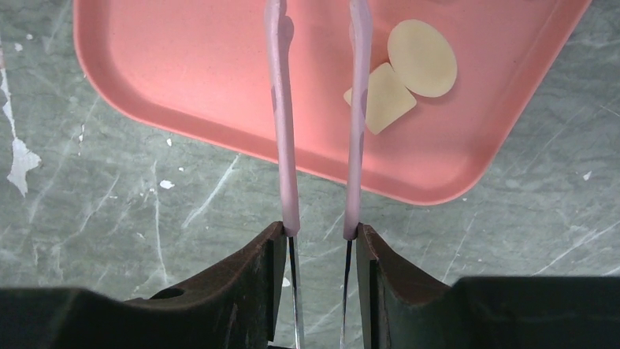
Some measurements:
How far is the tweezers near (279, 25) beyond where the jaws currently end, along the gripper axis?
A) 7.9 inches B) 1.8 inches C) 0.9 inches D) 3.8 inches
B)
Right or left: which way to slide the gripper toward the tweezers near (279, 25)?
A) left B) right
A)
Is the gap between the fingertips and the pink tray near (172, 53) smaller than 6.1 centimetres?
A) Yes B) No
B)
